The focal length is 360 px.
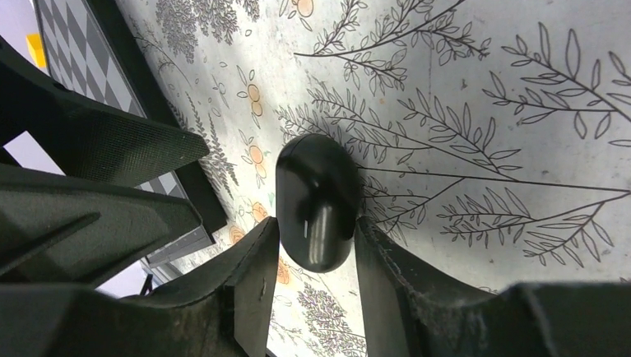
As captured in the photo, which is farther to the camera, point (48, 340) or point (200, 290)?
point (200, 290)

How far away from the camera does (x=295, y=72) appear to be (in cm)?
14.9

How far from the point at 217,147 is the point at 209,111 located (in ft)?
0.08

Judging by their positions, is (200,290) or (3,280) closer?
(200,290)

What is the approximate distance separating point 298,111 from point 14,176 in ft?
0.34

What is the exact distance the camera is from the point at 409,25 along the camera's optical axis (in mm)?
105

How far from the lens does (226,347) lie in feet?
0.23

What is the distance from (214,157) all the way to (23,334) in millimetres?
221

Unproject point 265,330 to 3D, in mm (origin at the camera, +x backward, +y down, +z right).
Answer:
(-116, 50, -16)

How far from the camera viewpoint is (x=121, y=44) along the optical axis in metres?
0.26

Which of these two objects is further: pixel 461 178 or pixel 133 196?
pixel 133 196

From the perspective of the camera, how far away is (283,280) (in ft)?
0.79

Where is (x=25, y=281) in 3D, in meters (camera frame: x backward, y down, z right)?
(-0.132, 0.039, -0.108)

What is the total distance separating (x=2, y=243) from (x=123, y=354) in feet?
0.39

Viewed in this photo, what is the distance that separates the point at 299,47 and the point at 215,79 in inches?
3.06

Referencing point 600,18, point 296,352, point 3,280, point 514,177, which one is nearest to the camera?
point 600,18

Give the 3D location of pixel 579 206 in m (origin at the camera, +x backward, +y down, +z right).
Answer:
(-0.089, 0.007, 0.068)

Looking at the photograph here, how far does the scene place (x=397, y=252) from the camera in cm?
10.0

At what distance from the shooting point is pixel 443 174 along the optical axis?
0.12 meters

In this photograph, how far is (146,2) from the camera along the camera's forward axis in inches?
9.05

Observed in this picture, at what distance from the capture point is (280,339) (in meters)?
0.29

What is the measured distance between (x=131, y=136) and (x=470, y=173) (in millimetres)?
170

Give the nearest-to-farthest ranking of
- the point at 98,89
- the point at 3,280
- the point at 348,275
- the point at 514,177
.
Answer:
the point at 514,177 < the point at 3,280 < the point at 348,275 < the point at 98,89
